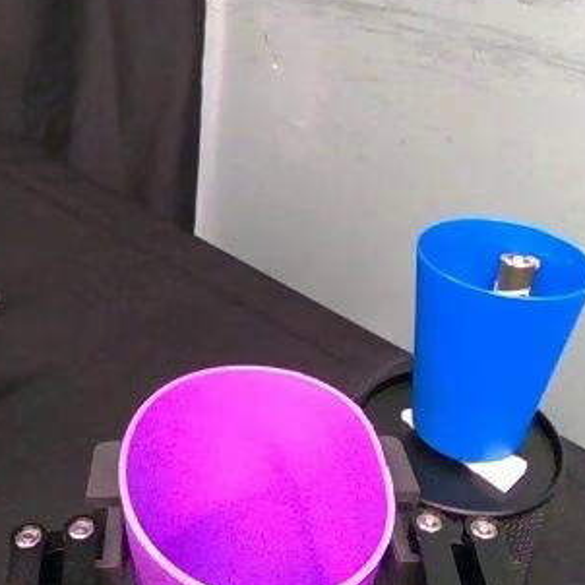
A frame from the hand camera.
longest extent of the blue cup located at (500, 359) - 0.096 metres.
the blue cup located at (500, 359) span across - 0.054 metres.
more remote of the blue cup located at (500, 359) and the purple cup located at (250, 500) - The blue cup.
